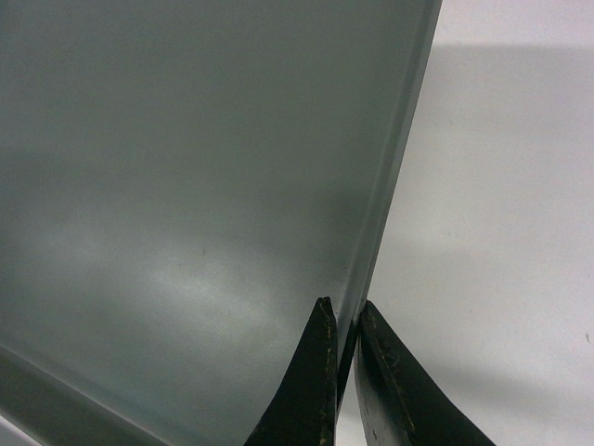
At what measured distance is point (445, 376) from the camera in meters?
0.211

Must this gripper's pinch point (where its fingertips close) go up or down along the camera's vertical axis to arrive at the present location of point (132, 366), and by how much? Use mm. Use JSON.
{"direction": "down", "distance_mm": 24}

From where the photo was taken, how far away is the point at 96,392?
0.426 ft

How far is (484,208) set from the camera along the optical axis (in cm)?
23.4

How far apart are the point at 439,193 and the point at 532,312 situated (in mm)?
89

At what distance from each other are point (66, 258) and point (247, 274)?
83 mm

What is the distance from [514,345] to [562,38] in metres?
0.211

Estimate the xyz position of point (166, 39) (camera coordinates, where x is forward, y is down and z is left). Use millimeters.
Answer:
(155, -80, 57)

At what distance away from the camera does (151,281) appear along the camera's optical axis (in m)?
0.131

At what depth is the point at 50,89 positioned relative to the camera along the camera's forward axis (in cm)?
17.7

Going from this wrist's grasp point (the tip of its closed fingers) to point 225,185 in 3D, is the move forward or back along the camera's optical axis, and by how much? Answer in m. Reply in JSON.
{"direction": "forward", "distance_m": 0.029}

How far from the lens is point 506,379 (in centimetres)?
20.1

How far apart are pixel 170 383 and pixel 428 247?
17.5 centimetres

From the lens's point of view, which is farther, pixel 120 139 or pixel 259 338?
pixel 120 139

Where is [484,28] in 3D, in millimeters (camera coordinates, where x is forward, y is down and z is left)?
(276, -150, -136)

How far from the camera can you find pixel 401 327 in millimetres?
227

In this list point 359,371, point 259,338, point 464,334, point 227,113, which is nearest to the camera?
point 359,371

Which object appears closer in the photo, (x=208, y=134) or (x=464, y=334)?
(x=208, y=134)

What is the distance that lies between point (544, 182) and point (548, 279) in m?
0.061

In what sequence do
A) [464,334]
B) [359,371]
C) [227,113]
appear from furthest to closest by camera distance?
[464,334] > [227,113] > [359,371]

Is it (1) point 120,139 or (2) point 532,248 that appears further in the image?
(2) point 532,248

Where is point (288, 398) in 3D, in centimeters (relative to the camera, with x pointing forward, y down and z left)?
(6.6, 3.0, 0.3)

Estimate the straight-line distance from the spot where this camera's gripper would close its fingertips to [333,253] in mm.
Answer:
19

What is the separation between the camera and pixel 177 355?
0.120m

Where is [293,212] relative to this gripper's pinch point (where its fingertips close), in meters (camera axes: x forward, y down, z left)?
(0.016, -0.028, 0.012)

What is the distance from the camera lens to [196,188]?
13.4 centimetres

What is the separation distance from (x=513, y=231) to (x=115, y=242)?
21.6cm
